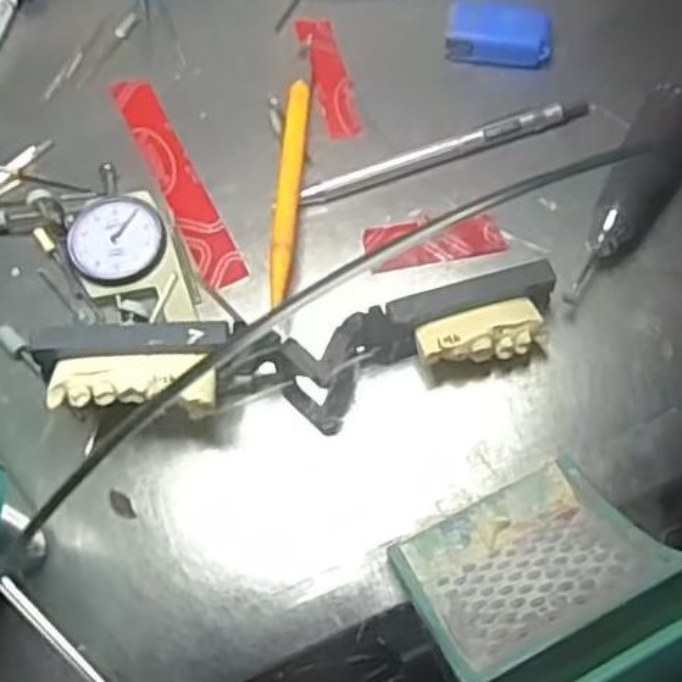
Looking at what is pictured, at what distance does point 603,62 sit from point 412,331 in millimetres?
167

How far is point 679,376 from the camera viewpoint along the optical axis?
31.8 cm

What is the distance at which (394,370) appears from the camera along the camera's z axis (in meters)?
0.331

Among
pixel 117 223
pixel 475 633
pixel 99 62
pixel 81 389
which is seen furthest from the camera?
pixel 99 62

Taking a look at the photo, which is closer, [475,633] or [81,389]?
[475,633]

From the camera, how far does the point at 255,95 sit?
390 mm

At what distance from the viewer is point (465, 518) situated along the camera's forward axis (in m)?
0.297

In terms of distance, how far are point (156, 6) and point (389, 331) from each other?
20.4 cm

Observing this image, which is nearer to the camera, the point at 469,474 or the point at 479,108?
the point at 469,474

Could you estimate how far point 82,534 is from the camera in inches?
12.48

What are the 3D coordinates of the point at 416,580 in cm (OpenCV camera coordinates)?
(2.7, 8.3, 28.7)

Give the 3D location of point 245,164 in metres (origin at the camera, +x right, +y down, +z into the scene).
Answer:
(-0.038, -0.073, 0.378)

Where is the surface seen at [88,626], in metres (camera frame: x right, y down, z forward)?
(-0.086, 0.100, 0.304)

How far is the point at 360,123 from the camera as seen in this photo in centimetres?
38.1

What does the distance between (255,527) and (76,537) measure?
2.49 inches

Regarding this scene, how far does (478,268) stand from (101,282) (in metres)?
0.148

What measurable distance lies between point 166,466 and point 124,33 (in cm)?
20.6

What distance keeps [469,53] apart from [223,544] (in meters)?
0.234

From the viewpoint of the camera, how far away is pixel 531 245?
346mm

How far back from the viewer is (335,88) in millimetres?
387

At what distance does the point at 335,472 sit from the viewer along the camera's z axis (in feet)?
1.048

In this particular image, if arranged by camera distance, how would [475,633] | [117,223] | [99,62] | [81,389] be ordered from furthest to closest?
[99,62] > [117,223] > [81,389] > [475,633]

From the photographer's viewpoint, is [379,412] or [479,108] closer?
[379,412]
